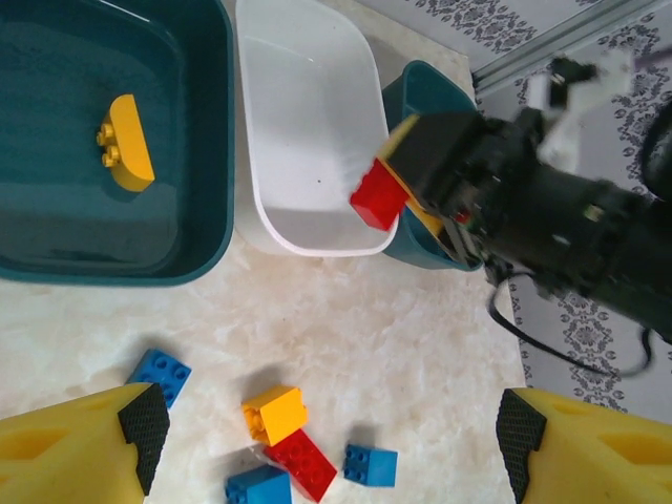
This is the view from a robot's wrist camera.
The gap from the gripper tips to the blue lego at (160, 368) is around 23.3 cm.
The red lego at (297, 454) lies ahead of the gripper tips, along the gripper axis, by 16.8 cm.
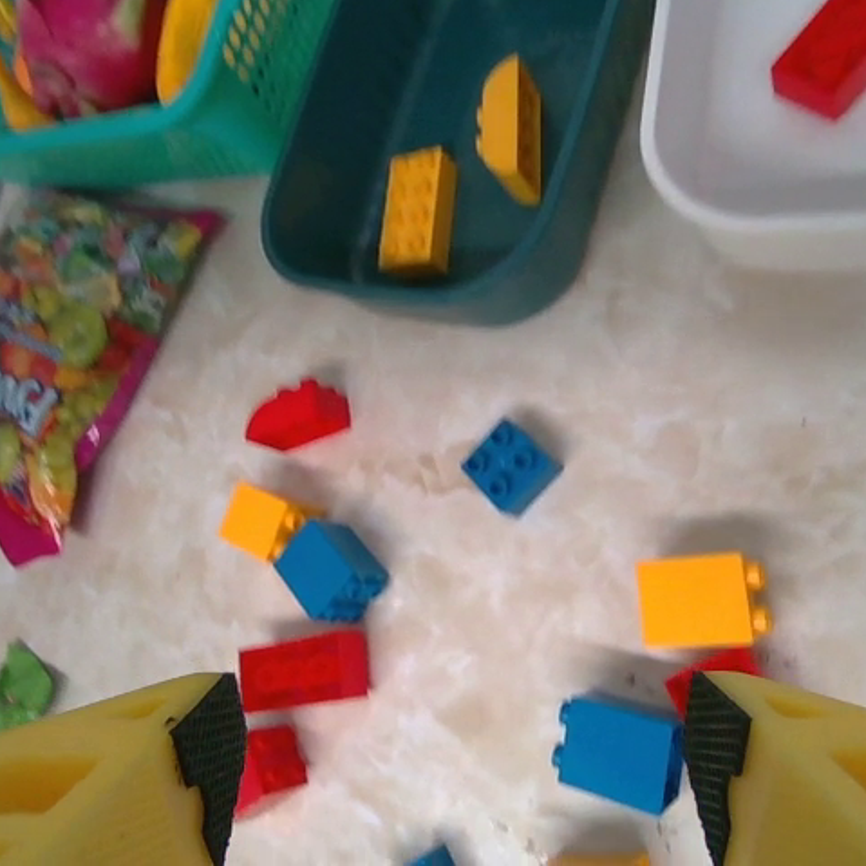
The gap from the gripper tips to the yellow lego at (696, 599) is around 18.2 cm.
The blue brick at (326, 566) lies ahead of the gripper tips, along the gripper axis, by 20.6 cm.
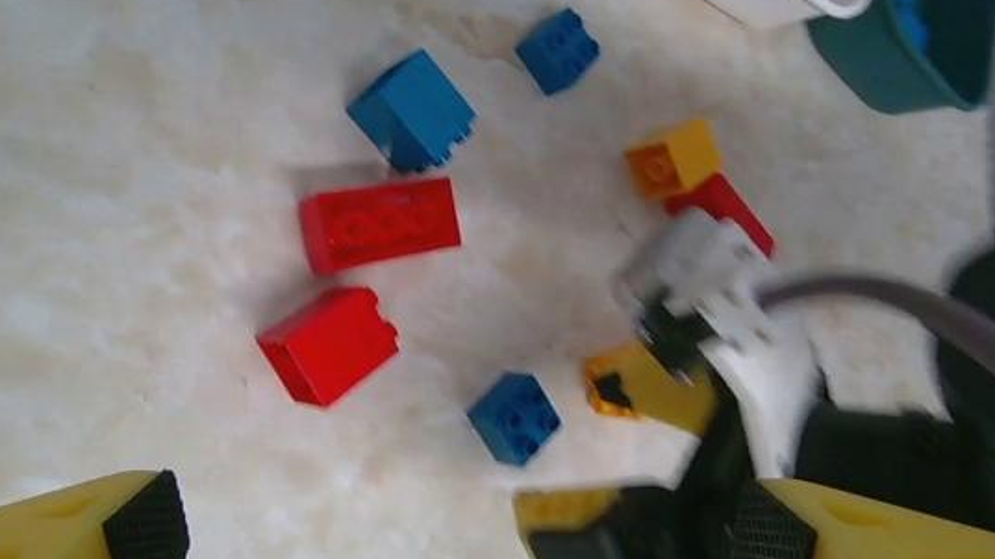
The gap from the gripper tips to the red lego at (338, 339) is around 18.7 cm.
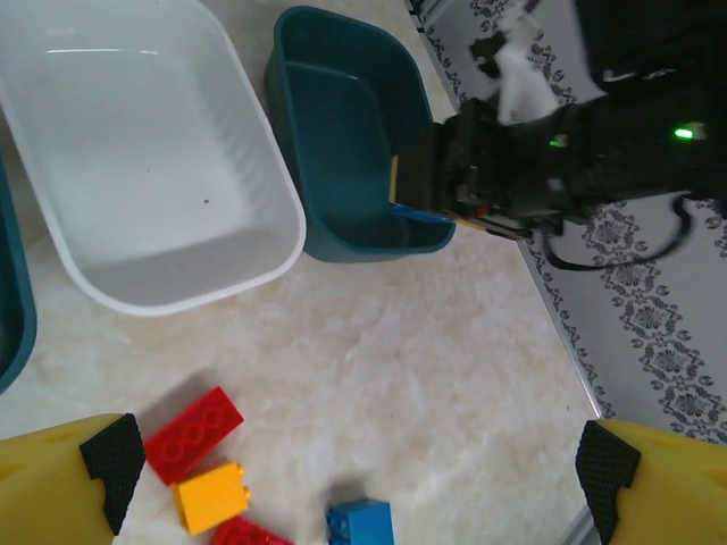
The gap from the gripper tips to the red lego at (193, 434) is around 24.7 cm.
